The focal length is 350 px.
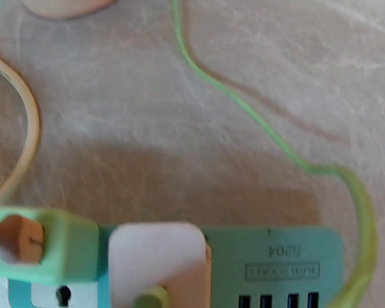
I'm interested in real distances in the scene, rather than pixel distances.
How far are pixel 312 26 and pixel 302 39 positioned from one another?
1.6 cm

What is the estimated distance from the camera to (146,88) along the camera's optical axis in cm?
20.1

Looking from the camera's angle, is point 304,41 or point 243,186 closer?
point 243,186

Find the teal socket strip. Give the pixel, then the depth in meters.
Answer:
[275, 260], 0.141 meters

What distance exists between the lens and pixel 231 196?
7.14 inches

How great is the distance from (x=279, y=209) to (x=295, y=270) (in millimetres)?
44

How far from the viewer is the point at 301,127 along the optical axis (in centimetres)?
19.1

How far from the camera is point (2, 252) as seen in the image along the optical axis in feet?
0.267

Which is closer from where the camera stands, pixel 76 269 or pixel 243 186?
pixel 76 269

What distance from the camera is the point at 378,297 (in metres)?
0.162

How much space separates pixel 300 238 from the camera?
0.144 meters

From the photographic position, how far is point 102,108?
0.650 feet

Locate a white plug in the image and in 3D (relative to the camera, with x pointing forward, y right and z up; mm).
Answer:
[159, 270], at (94, -9, -33)

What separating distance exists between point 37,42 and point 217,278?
0.626ft

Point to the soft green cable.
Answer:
(359, 260)

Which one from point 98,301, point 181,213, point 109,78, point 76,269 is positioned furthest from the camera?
point 109,78

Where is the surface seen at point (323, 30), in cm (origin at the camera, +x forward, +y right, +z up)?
(21.1, 8.8, 8.3)

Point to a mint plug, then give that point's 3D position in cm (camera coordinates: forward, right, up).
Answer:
[72,244], at (10.9, -4.0, -3.0)

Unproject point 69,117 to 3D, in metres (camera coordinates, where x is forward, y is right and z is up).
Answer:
(0.197, -0.072, 0.022)

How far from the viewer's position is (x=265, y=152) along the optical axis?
0.616 ft
